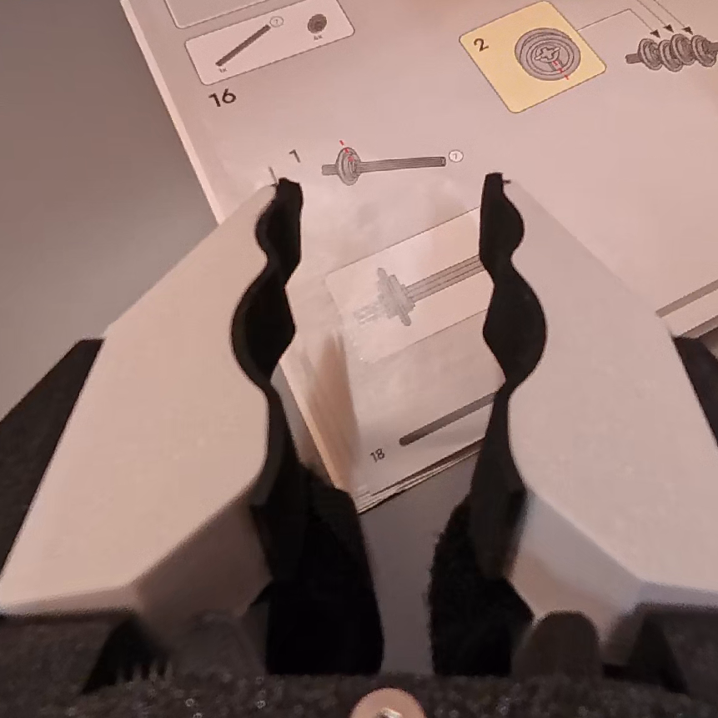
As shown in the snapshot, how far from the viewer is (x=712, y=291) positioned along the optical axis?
17.4 cm

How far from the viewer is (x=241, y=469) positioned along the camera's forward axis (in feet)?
0.257

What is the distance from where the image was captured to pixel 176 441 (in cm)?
8.2

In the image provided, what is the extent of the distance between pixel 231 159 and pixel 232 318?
0.385 ft

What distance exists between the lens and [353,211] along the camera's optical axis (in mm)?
192

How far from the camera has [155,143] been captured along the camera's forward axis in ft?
0.672

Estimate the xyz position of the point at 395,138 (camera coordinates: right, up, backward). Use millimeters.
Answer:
(12, 70, -199)

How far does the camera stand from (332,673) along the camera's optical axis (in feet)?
0.524

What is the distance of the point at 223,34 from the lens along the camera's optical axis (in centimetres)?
21.6

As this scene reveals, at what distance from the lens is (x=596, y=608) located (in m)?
0.068

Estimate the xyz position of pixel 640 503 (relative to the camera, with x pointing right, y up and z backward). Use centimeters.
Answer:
(3.0, -1.4, -7.3)

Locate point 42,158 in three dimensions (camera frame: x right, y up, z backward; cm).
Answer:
(-9.6, 6.4, -20.5)

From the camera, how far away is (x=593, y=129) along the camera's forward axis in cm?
19.4
